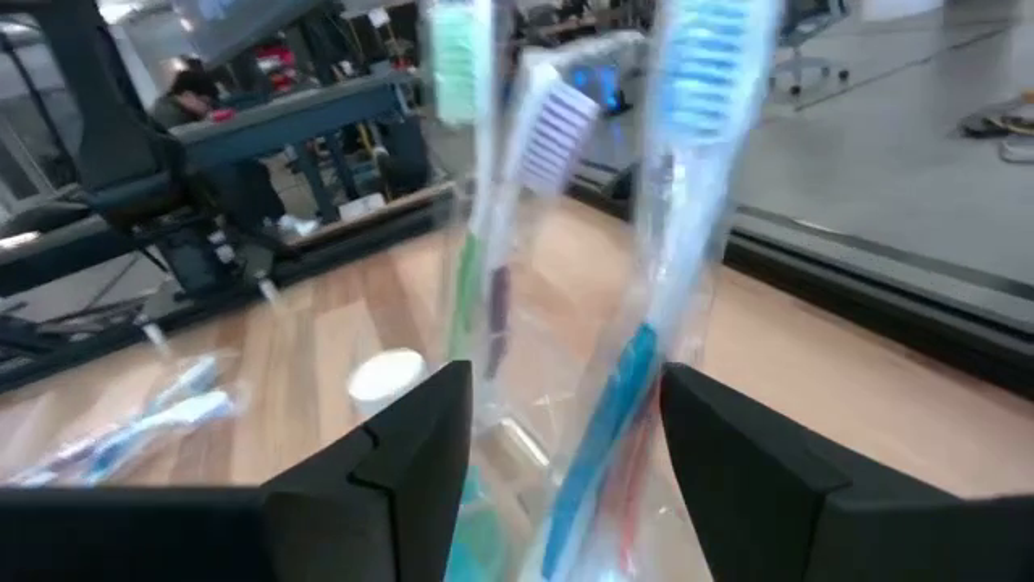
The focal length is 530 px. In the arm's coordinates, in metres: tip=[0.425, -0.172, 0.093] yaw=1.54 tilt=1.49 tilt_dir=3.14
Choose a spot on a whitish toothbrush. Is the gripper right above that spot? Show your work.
Whitish toothbrush: pixel (713, 57)
Spot straight below the gripper: (580, 429)
Error right in the image ~ 0.041 m
Error up in the image ~ 0.012 m
Image right, in the arm's axes = (cos(yaw), sin(yaw)) = (cos(1.54), sin(1.54)) = (0.031, 1.000)
Image up, in the arm's axes = (-sin(yaw), cos(yaw)) = (-1.000, 0.031)
Move = error right * image right + error up * image up = 0.041 * (0.031, 1.000) + 0.012 * (-1.000, 0.031) = (-0.011, 0.041) m
Target = tip + move = (0.425, -0.172) + (-0.011, 0.041) = (0.414, -0.131) m
Distance to move = sqrt((-0.011)**2 + 0.041**2) = 0.042 m
Lined up (within 0.02 m)? 0.042 >= 0.02, so no
